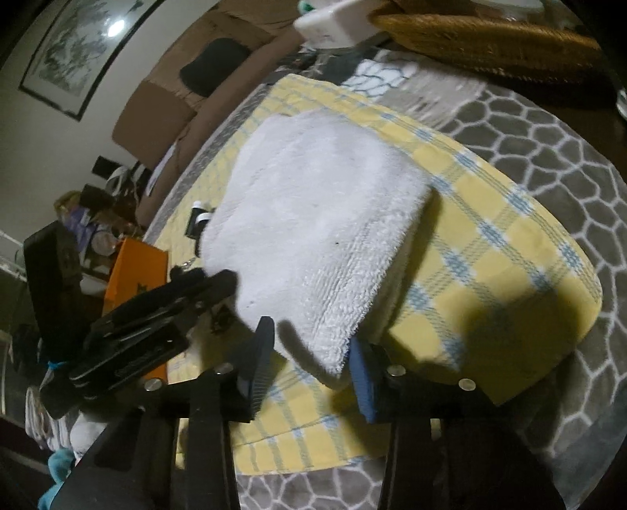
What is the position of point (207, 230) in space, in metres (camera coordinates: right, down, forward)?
(-0.091, -0.027, 0.204)

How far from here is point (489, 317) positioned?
0.331ft

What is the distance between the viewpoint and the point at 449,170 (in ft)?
0.468

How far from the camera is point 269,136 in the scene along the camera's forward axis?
193 millimetres

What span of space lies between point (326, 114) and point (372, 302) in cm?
15.1

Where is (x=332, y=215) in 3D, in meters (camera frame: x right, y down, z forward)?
(0.014, -0.025, 0.134)

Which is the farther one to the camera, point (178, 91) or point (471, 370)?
point (178, 91)

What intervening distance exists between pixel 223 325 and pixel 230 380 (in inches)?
7.01

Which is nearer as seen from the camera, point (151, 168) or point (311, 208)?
point (311, 208)

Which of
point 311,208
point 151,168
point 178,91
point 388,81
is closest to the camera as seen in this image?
point 311,208

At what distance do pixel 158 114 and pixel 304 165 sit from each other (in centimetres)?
165.8

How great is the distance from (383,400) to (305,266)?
0.273 feet

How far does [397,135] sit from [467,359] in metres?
0.183

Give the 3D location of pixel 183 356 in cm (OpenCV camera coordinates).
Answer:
(-16.9, 13.0, 27.7)

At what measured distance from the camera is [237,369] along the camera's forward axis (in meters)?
0.077

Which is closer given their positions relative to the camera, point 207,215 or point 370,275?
point 370,275

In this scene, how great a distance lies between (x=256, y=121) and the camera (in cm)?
40.0

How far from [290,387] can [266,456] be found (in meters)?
0.072

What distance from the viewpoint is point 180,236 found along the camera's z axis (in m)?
0.428

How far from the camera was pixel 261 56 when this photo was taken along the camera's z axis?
853mm

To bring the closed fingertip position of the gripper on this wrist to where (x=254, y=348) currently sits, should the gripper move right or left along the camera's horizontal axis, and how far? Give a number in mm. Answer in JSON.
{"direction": "left", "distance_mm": 22}

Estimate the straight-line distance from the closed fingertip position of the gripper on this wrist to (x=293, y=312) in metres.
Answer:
0.012

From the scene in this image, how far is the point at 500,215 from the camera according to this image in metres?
0.112

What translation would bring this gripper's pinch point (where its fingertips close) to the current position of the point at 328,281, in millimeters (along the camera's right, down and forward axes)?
(10, -25, -5)

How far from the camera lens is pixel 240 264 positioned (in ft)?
0.554

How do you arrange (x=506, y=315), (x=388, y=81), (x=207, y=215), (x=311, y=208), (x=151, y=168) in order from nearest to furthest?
(x=506, y=315) → (x=311, y=208) → (x=388, y=81) → (x=207, y=215) → (x=151, y=168)

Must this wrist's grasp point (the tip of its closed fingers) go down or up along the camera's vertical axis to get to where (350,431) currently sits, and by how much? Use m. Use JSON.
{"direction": "down", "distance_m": 0.073}
